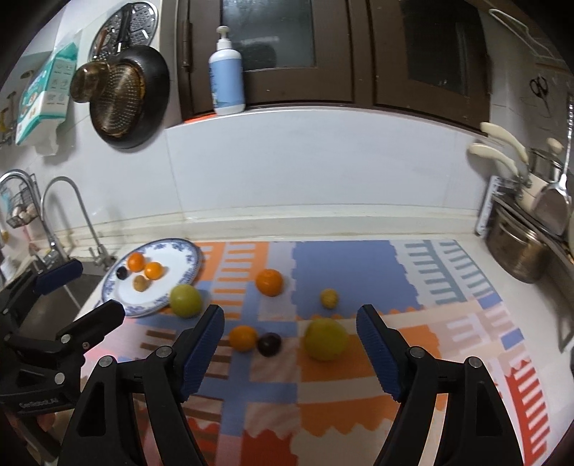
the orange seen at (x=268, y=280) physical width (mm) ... 39
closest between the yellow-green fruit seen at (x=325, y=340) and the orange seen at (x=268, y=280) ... yellow-green fruit
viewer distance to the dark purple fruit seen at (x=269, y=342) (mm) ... 229
